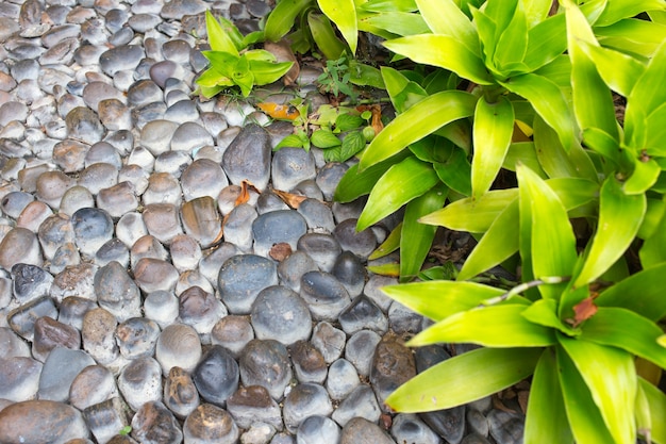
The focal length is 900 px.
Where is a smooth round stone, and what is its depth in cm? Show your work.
Location: (390, 366)
Edges: (382, 404), (397, 336)
Apparent span = sqrt((397 - 382)**2 + (404 - 336)**2) = 70 px
Actual span ~ 7.4 cm
Depth = focal length * actual span / apparent span = 900 * 7.4 / 70 = 95.1 cm
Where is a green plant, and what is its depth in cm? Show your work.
Location: (236, 61)
Edges: (202, 51), (277, 79)
Apparent span = sqrt((277 - 202)**2 + (79 - 51)**2) = 80 px
Actual span ~ 10.7 cm
Depth = focal length * actual span / apparent span = 900 * 10.7 / 80 = 120.4 cm
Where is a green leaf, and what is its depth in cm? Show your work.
Location: (464, 379)
Edges: (386, 404), (540, 354)
Apparent span = sqrt((540 - 386)**2 + (404 - 354)**2) = 162 px
Actual span ~ 15.6 cm
Depth = focal length * actual span / apparent span = 900 * 15.6 / 162 = 86.7 cm
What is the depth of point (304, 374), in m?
0.980
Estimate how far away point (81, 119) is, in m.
1.213
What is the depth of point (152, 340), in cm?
100.5
